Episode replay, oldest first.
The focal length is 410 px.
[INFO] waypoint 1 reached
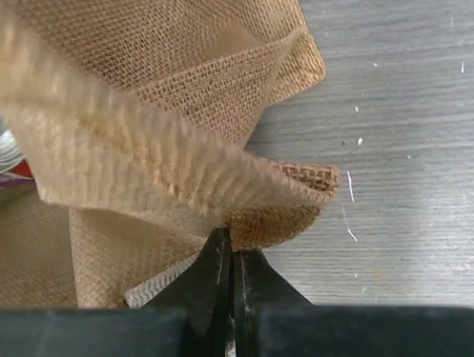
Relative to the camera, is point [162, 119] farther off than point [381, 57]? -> No
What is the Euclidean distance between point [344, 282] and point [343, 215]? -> 36 mm
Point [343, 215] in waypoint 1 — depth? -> 224 mm
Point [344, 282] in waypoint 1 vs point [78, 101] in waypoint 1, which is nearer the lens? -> Point [78, 101] in waypoint 1
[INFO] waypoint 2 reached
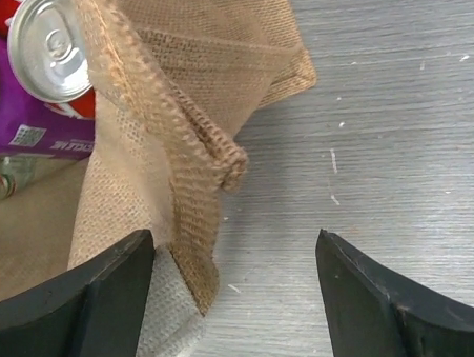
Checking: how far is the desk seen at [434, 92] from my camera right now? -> 265 mm
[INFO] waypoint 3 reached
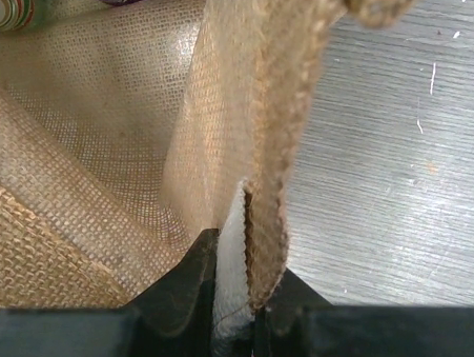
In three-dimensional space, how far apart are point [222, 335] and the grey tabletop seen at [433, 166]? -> 183 mm
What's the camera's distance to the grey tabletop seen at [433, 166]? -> 229 mm
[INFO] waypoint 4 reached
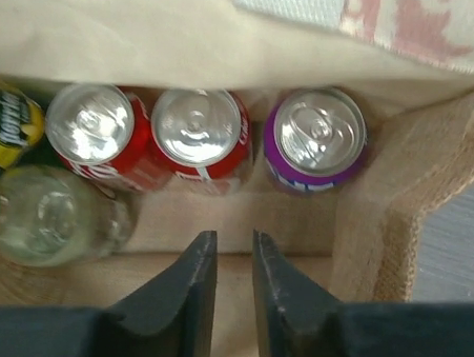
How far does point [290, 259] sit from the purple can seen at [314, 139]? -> 132 mm
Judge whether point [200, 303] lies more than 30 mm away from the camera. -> Yes
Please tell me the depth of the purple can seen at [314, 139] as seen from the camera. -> 244 mm
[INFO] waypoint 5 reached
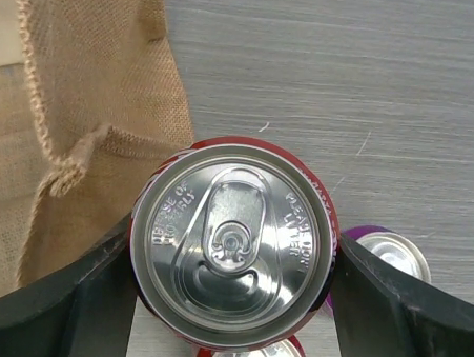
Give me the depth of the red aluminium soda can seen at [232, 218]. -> 120 mm
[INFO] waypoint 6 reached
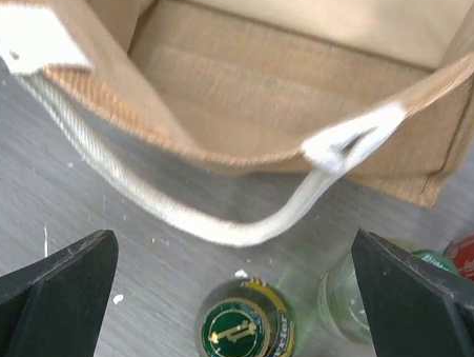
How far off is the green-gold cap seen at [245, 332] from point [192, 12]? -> 335 mm
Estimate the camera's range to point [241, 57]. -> 414 mm
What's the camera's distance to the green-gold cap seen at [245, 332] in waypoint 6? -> 224 mm
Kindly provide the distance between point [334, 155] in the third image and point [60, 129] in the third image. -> 167 mm
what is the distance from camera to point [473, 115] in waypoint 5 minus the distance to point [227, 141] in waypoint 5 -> 267 mm
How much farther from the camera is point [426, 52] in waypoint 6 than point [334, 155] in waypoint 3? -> 107 mm
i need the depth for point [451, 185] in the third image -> 228 mm
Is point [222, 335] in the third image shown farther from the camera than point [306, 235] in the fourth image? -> No
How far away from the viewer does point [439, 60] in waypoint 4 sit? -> 135 mm
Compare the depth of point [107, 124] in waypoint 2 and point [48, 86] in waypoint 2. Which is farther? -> Point [48, 86] in waypoint 2
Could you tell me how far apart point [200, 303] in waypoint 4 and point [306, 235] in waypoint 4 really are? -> 271 mm
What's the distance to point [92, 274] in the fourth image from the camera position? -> 340 mm
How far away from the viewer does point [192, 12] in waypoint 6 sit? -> 433 mm
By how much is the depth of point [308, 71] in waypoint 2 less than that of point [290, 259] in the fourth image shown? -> 63 mm
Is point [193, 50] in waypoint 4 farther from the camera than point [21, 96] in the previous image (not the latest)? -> No
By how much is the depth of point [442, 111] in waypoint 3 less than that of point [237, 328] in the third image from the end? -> 99 mm
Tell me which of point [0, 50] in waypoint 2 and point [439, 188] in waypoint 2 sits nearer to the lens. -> Point [0, 50] in waypoint 2
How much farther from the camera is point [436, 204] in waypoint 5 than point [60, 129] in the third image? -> 111 mm
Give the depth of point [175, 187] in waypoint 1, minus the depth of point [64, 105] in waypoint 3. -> -138 mm
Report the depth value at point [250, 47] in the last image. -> 417 mm
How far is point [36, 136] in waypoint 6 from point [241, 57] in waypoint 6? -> 217 mm
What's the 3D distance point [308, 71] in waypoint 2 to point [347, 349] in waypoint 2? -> 207 mm
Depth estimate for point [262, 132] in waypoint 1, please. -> 234 mm
